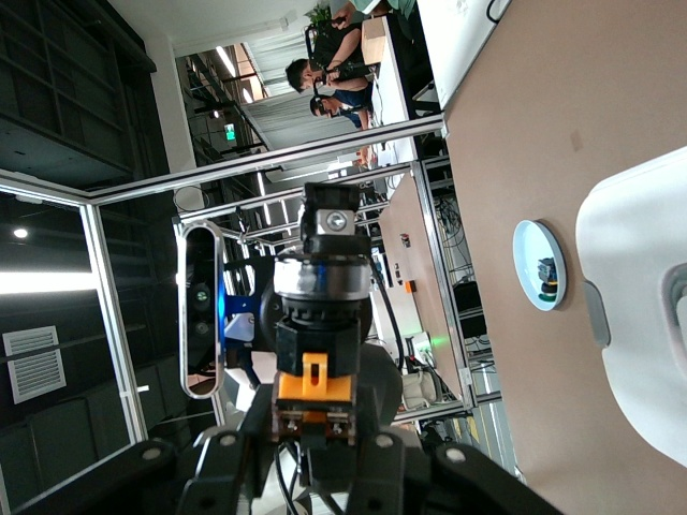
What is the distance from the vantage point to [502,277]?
1077mm

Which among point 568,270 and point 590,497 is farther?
point 590,497

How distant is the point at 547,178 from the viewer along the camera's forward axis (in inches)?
29.07

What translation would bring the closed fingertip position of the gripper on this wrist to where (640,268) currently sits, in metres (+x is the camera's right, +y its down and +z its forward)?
(0.240, -0.052, 0.157)

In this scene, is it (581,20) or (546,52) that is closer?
(581,20)

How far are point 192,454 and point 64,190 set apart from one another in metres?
1.459

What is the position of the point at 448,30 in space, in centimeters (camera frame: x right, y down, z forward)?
(26.5, -59.5, 107.2)

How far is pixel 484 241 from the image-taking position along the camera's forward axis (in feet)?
3.791

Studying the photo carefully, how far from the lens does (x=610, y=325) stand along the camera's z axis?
37.5 centimetres

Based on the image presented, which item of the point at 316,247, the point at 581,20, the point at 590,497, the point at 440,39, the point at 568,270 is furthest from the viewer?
the point at 440,39

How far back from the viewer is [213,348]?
32.2 centimetres

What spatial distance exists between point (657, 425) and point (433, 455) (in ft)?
1.111

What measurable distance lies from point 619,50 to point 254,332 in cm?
54.1

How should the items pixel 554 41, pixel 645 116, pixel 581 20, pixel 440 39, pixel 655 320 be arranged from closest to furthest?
1. pixel 655 320
2. pixel 645 116
3. pixel 581 20
4. pixel 554 41
5. pixel 440 39

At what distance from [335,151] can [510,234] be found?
60.0 cm

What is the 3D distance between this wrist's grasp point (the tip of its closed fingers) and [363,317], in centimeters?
5.4

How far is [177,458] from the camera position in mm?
116

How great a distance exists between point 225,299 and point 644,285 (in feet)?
1.082

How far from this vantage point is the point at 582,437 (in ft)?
2.675

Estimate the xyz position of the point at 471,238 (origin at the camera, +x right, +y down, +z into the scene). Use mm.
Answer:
(385, -63, 1273)

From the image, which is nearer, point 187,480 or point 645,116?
point 187,480

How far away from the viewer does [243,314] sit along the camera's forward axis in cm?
33.7

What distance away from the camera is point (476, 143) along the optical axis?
105.9 cm

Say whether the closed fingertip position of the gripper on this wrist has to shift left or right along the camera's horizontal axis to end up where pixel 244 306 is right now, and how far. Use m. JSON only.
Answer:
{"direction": "left", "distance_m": 0.072}

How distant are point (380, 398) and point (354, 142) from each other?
3.557 ft

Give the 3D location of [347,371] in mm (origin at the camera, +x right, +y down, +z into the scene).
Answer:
(0, 34, 125)

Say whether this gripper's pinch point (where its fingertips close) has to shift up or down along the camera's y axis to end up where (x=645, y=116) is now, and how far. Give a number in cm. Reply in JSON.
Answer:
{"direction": "up", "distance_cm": 22.8}
